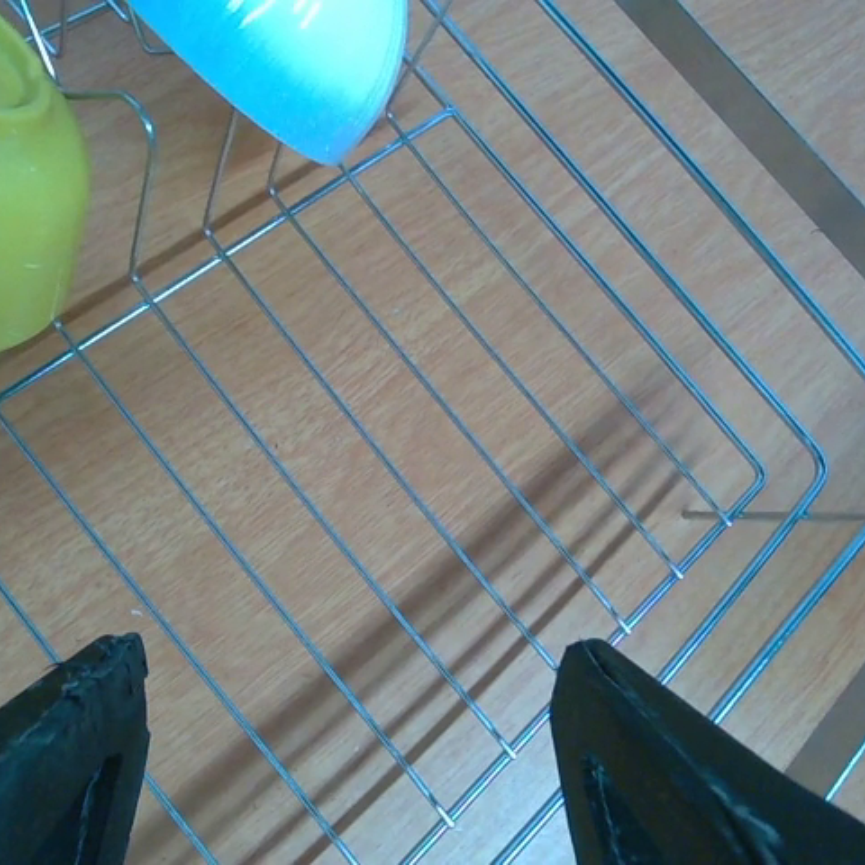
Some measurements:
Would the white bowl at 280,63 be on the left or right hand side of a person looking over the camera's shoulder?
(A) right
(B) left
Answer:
B
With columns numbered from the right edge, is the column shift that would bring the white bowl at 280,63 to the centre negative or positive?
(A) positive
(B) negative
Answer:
B
